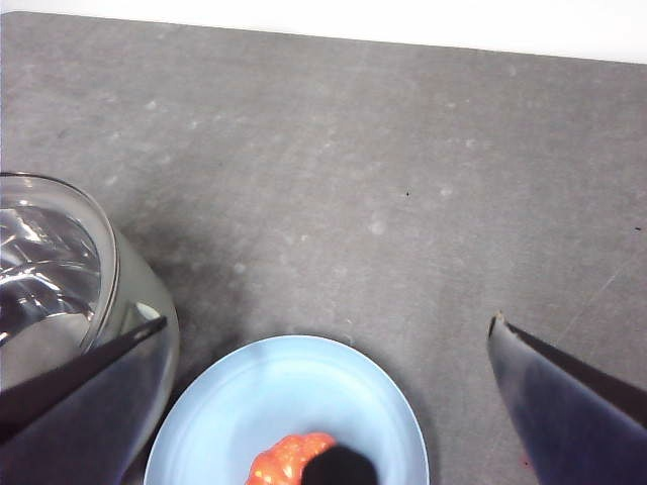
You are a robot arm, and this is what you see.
### The plate near (283, 394): left or right of the hand? Tell me briefly.
Going by the photo, left.

### The pumpkin near (283, 461): left or right of the hand? Tell me briefly.
Going by the photo, left.

### In the wrist-mounted camera's picture, how far above or below the tool's aim does the pumpkin near (283, 461) appear? Give it in cm. No need to be exact. Tell me briefly.
Go 16 centimeters down.

### Along the gripper's axis, how far is the plate near (283, 394) ahead of the jaws? Give it in cm. No need to be exact. Tell me briefly.
Something like 19 centimeters.

